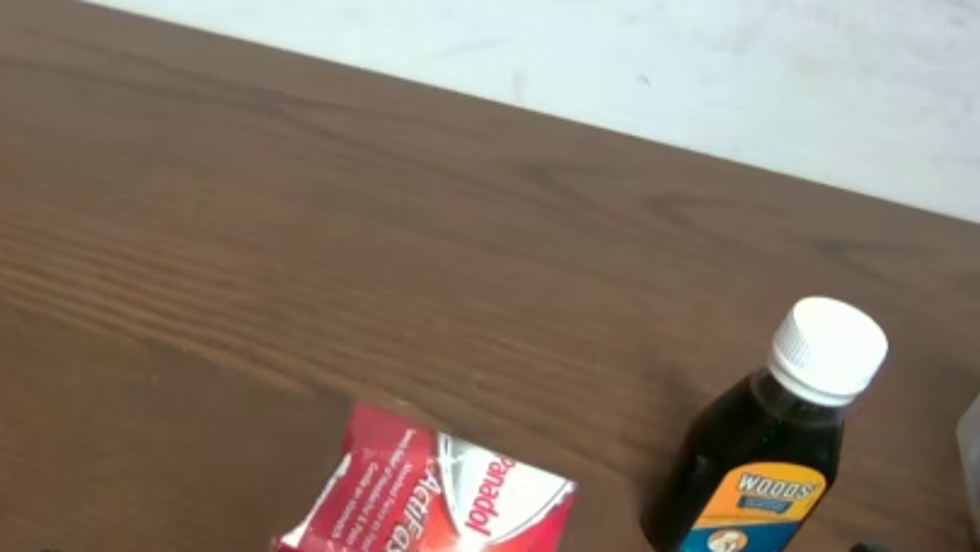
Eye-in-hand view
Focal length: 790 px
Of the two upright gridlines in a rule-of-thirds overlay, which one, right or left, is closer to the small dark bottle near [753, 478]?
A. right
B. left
A
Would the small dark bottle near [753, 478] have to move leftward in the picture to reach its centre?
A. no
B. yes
B
